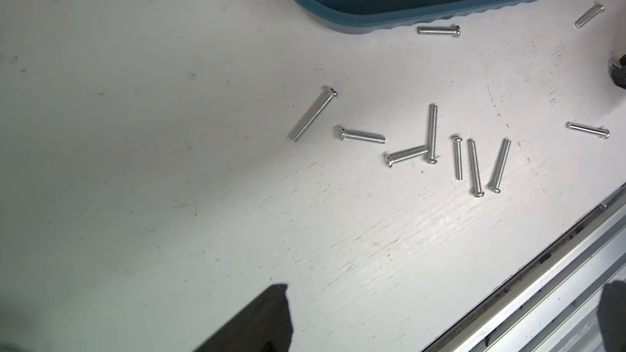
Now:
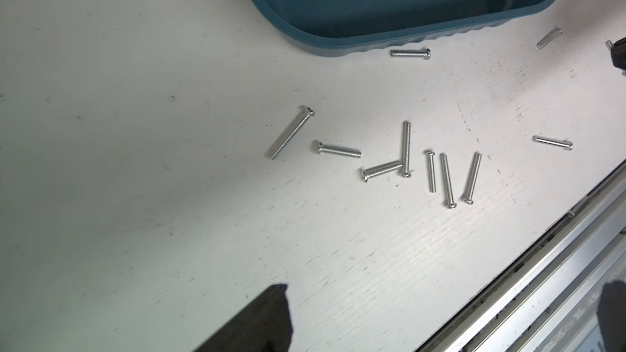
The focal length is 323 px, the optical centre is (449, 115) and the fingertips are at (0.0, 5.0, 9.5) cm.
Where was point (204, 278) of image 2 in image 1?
[229, 258]
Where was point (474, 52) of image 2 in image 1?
[507, 30]
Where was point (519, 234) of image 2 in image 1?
[547, 225]
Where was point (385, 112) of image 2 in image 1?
[411, 94]
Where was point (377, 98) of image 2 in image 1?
[403, 79]
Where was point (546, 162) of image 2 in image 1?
[579, 150]
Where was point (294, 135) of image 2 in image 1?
[316, 116]
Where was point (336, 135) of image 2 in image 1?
[360, 117]
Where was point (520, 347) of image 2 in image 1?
[544, 339]
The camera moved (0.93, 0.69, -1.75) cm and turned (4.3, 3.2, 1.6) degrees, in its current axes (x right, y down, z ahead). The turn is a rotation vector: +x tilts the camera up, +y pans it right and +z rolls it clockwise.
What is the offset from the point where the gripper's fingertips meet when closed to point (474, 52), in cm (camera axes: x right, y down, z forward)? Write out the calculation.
Match in image 1: (507, 30)
Lens distortion: small
Corrected for the turn = (507, 30) rotated by (-4.3, -3.2, -1.6) degrees = (486, 55)
Shift in x = 486 - 474 = 12 px
Pixels from centre = 486 - 449 = 37 px
Depth = (focal length * move right - pixels from centre * move ahead) / shift = (323 * 0.93 - 37 * (-1.75)) / 12 = (300.39 - (-64.75)) / 12 = 365.14 / 12 = 30.4 cm
Right of the camera: about 2.3 cm
Down from the camera: about -5.6 cm
Offset = (right, down, depth) - fingertips = (2.3, -5.6, 30.4) - (0.0, 5.0, 9.5) = (2.3, -10.6, 20.9) cm
Between the fingers? no
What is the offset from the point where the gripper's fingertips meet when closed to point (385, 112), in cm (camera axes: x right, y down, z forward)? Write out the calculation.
Match in image 1: (411, 94)
Lens distortion: small
Corrected for the turn = (411, 94) rotated by (-4.3, -3.2, -1.6) degrees = (392, 120)
Shift in y = 120 - 112 = 8 px, too small to triangulate
Depth: about 26.9 cm
Right of the camera = (x - centre x) * depth / focal length = (385 - 449) * 26.9 / 323 = -5.3 cm
Down from the camera = (y - centre y) * depth / focal length = (112 - 115) * 26.9 / 323 = -0.2 cm
Offset = (right, down, depth) - fingertips = (-5.3, -0.2, 26.9) - (0.0, 5.0, 9.5) = (-5.3, -5.2, 17.4) cm
Between the fingers? no
